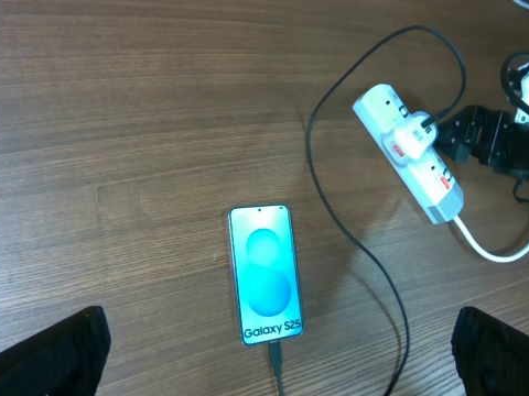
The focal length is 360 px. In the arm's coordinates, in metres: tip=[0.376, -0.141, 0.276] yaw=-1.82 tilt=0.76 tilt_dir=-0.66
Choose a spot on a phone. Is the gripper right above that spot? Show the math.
Phone: at (263, 254)
Where the gripper would land: (180, 290)
Offset right in the image ≈ 0.085 m
Offset up in the image ≈ 0.038 m
Image right, in the arm's axes = (cos(yaw), sin(yaw)) = (cos(-1.82), sin(-1.82)) = (-0.247, -0.969)
Image up, in the arm's axes = (-sin(yaw), cos(yaw)) = (0.969, -0.247)
Move = offset right * image right + offset up * image up = 0.085 * (-0.247, -0.969) + 0.038 * (0.969, -0.247) = (0.016, -0.092) m
Goal = tip + move = (0.376, -0.141) + (0.016, -0.092) = (0.392, -0.233) m
Length of the move = sqrt(0.016^2 + (-0.092)^2) = 0.093 m
Lined up (within 0.02 m)? 0.093 >= 0.02, so no
